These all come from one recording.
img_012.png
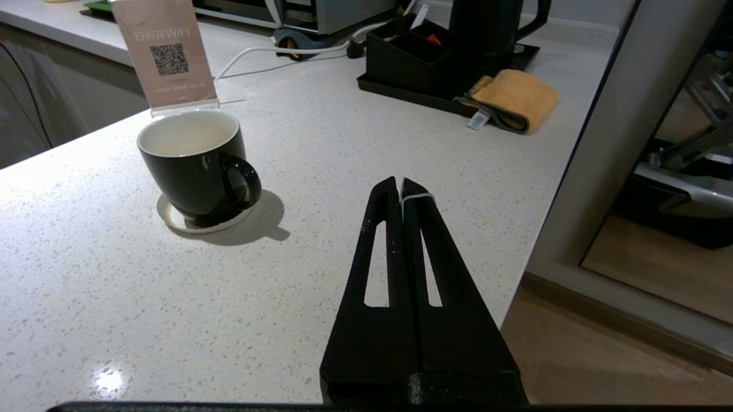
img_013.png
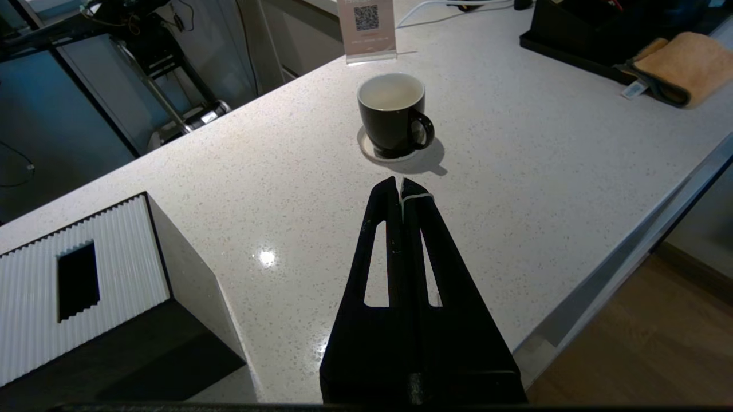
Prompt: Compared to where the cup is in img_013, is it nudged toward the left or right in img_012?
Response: left

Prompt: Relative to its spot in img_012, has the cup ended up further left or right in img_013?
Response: right

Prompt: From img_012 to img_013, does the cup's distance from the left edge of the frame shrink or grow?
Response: grow

